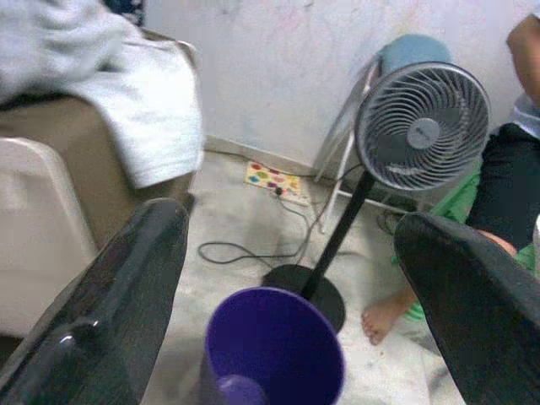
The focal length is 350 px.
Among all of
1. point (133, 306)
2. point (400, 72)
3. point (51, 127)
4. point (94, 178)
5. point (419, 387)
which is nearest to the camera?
point (133, 306)

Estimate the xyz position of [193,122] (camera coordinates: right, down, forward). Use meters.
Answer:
(-0.083, -0.084, 0.366)

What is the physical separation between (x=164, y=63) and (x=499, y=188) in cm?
91.6

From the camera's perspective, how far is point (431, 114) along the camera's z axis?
682 millimetres

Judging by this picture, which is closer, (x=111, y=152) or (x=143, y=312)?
(x=143, y=312)

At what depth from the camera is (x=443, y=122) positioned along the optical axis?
0.687 metres

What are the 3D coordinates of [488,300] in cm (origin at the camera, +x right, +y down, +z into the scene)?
(4.1, 1.9, 6.5)

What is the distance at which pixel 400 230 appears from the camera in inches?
3.95

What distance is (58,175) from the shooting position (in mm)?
223

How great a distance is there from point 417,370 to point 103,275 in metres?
1.278

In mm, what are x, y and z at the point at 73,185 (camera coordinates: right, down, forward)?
(-134, -11, 231)

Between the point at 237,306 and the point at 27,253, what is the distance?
1.653ft

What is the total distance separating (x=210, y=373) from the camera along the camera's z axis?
572mm

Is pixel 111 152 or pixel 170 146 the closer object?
pixel 111 152

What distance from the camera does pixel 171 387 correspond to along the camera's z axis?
83.4 cm

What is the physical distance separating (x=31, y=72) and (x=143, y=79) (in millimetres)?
103

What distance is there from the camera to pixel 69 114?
0.813ft

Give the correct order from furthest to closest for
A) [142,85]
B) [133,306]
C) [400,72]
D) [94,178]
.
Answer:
[400,72] > [142,85] > [94,178] > [133,306]

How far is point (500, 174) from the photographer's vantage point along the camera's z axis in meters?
0.932

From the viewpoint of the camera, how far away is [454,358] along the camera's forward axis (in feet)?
0.247

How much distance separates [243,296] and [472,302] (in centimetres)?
69.7

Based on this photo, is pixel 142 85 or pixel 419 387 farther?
pixel 419 387

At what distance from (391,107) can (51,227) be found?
624mm
